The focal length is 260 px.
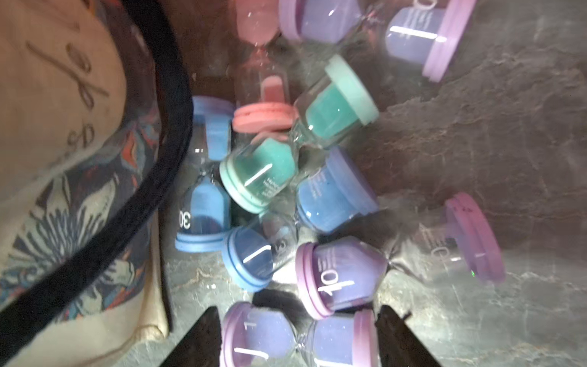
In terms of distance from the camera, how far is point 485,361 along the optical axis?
0.156 m

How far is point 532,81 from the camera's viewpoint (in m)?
0.142

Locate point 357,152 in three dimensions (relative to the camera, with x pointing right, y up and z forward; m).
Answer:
(0.044, 0.020, 0.178)

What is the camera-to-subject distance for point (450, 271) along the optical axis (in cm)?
16.0

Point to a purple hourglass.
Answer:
(261, 338)

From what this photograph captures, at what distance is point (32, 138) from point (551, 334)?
0.823 ft

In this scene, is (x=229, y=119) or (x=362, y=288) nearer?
(x=362, y=288)

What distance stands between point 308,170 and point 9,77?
15.1cm

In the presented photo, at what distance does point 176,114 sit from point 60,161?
0.051m

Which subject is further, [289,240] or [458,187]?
[289,240]

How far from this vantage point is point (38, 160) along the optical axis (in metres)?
0.085

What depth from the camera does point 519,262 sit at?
148 millimetres

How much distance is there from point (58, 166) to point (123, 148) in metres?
0.045

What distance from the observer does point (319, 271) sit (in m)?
0.150

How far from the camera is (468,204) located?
0.126m

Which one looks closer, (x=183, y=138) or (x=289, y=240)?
(x=183, y=138)

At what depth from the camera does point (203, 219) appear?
0.187 metres

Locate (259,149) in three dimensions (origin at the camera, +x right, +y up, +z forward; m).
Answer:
(-0.023, 0.021, 0.173)
